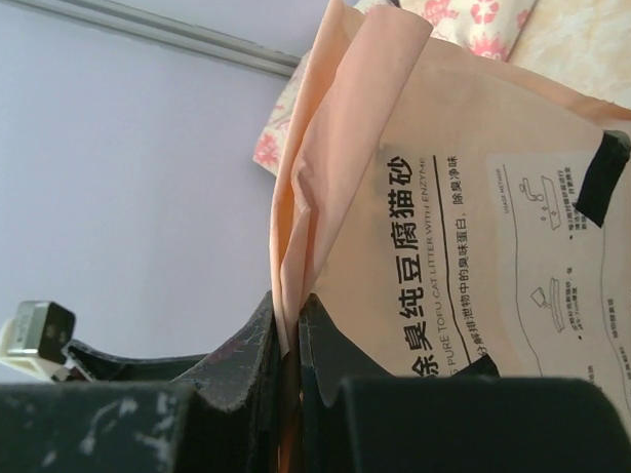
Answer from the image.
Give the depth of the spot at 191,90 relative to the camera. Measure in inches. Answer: It's roughly 26.3 inches from the lens.
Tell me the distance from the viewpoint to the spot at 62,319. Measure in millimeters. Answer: Its depth is about 327 millimeters.
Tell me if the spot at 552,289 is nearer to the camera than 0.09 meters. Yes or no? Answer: No
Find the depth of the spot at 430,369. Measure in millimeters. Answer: Looks like 167 millimeters.
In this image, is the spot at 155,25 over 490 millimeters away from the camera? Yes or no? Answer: Yes
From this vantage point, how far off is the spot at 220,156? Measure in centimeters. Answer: 68.2 centimeters or so.
